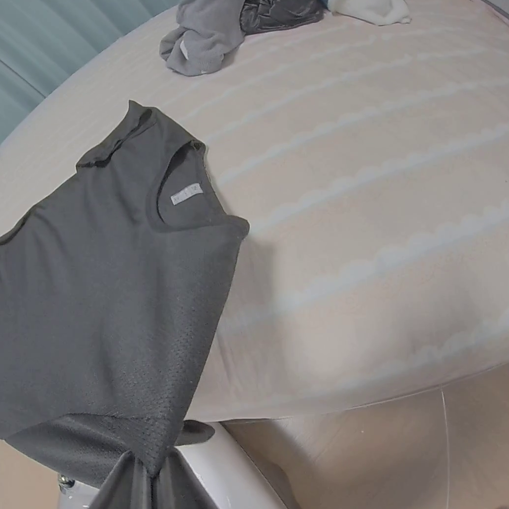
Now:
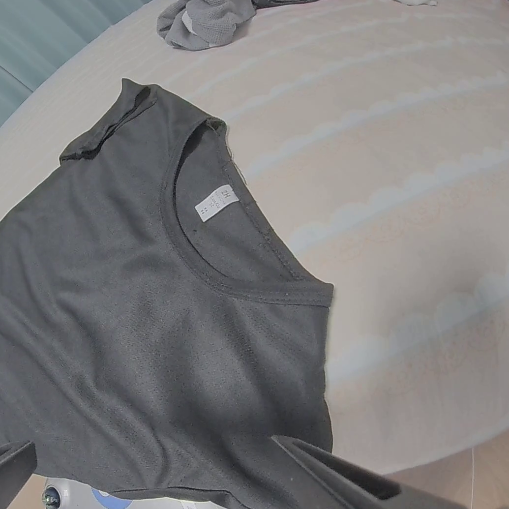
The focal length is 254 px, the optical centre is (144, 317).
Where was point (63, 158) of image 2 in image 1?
[79, 166]
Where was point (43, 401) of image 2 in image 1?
[61, 353]
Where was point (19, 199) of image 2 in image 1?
[38, 198]
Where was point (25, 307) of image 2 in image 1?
[47, 284]
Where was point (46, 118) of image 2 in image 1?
[60, 125]
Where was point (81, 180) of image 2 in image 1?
[94, 185]
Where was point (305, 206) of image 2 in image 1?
[253, 206]
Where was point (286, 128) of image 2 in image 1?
[248, 148]
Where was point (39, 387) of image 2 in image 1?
[57, 343]
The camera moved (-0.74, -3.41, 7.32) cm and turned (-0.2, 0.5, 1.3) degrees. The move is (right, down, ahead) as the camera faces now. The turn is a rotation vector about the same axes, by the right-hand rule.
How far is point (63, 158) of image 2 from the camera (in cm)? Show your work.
In image 1: (79, 166)
Lens distortion: too large to triangulate
Estimated depth: about 32.5 cm
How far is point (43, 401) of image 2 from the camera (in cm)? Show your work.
In image 1: (61, 353)
Lens distortion: too large to triangulate
Estimated depth: about 22.4 cm
